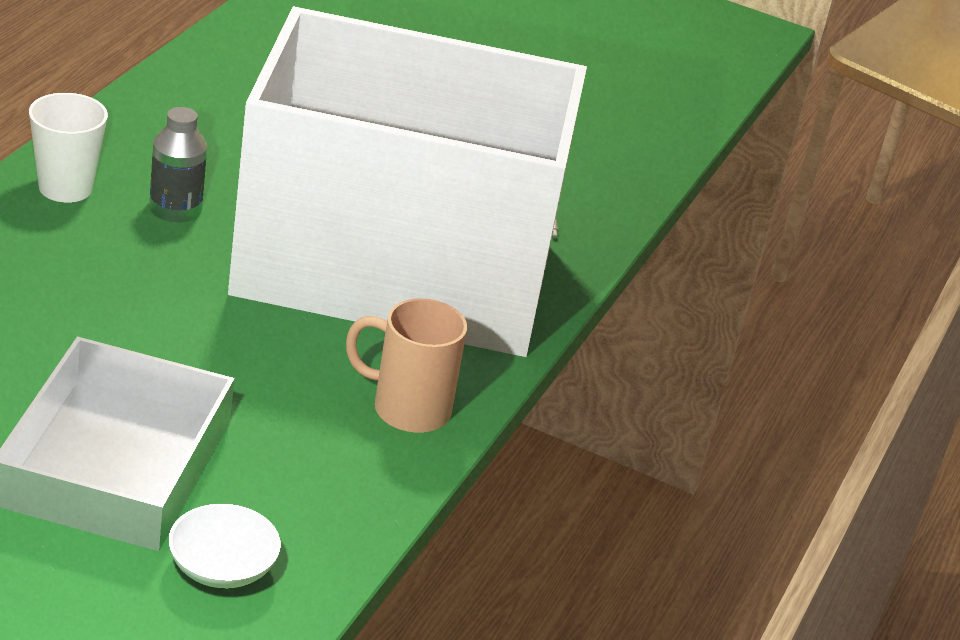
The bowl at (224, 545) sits 1.72 m from the camera.
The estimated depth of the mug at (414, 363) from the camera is 1.83 m.
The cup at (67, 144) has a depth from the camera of 2.04 m.
